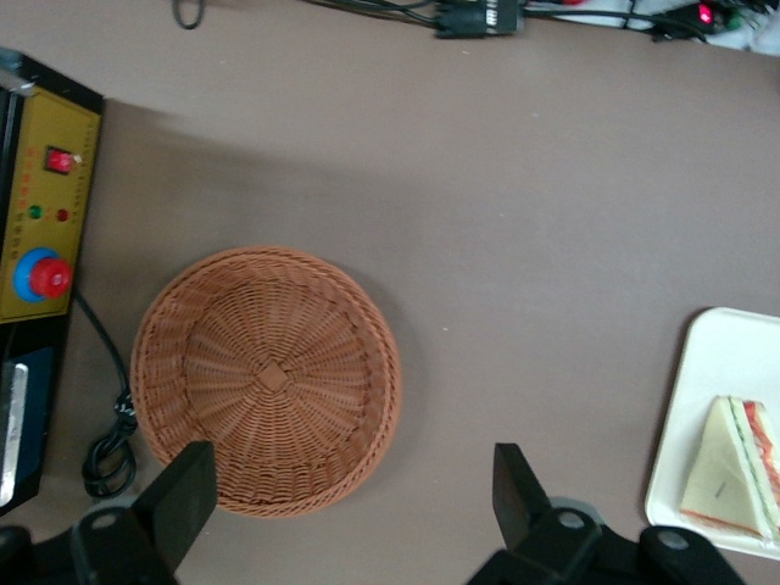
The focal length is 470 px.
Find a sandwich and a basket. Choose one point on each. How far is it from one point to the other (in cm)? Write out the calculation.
Sandwich: at (733, 490), depth ≈ 48.7 cm
Basket: at (266, 356), depth ≈ 53.7 cm
Offset in the image plane ≈ 51.4 cm
Depth offset = 53.7 - 48.7 = 5.0 cm
Distance = sqrt(offset in the image plane^2 + depth offset^2) = sqrt(51.4^2 + 5.0^2) = 51.6 cm
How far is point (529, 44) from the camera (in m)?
0.51
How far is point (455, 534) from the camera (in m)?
0.56
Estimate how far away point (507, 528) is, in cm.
12.8
